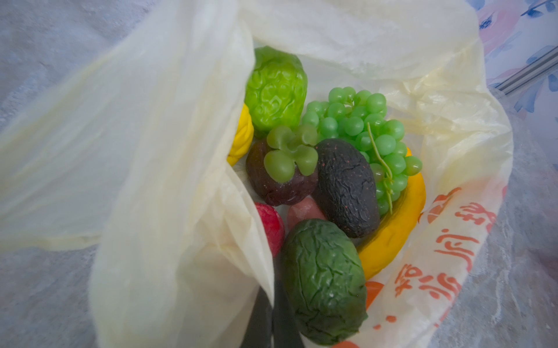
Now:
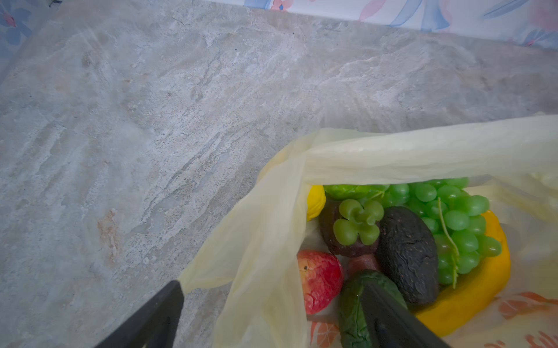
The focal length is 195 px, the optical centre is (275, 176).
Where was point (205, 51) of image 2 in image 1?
out of view
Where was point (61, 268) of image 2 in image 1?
out of view
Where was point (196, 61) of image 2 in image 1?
out of view
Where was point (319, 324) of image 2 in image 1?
hidden
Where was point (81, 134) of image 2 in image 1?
out of view
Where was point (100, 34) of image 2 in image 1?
out of view
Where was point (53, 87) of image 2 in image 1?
out of view
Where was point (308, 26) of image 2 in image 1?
out of view
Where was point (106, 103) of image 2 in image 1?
out of view
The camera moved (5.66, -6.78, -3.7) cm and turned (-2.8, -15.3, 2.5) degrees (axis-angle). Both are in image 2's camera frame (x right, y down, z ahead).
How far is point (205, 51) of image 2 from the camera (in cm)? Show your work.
In image 1: out of view, so can't triangulate
Depth by eye ≈ 30.8 cm
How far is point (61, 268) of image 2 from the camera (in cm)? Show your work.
In image 1: out of view, so can't triangulate
Depth by eye ≈ 18.6 cm
